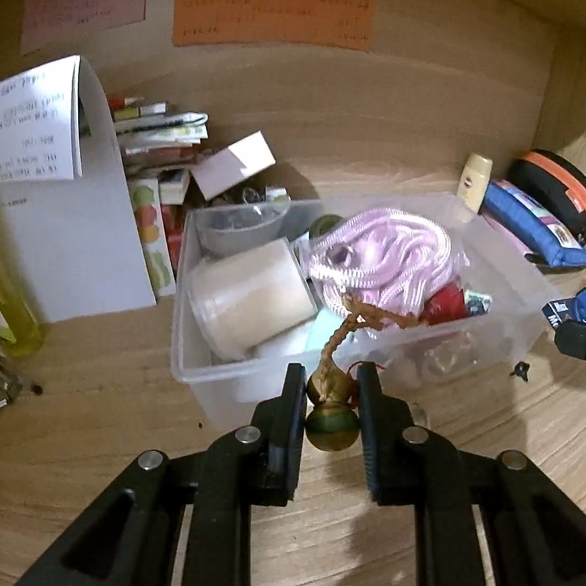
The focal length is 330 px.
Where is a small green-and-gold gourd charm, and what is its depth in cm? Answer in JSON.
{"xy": [332, 414], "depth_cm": 10.8}
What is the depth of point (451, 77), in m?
0.332
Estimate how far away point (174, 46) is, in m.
0.221
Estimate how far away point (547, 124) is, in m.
0.388
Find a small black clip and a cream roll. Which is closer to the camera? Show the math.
Small black clip: at (520, 370), depth ~ 23.5 cm
Cream roll: at (249, 298), depth ~ 17.7 cm
Depths: 17.7 < 23.5
Closer to the camera: cream roll
